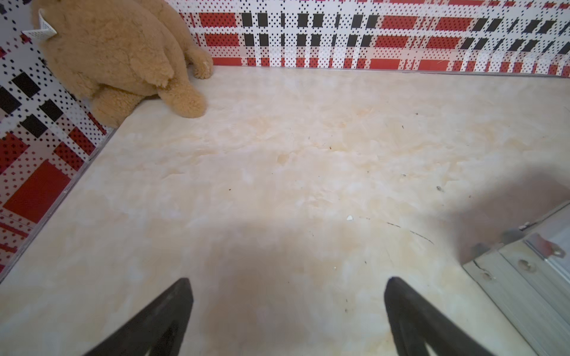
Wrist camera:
What's the range from the camera to the point at (188, 158)?
About 0.270 m
Tell me how much more distant the point at (281, 60) is than the point at (338, 273).
About 0.251 m
For the point at (268, 333) and the point at (155, 265), whose distance to the camera is larger?
The point at (155, 265)
Straight-line distance, the point at (409, 184) to the point at (268, 333)?
About 0.216 m
how far away is the point at (144, 322) from the camera in this shot
About 0.067 m
Please report the distance between the lens and the point at (409, 184).
About 0.244 m
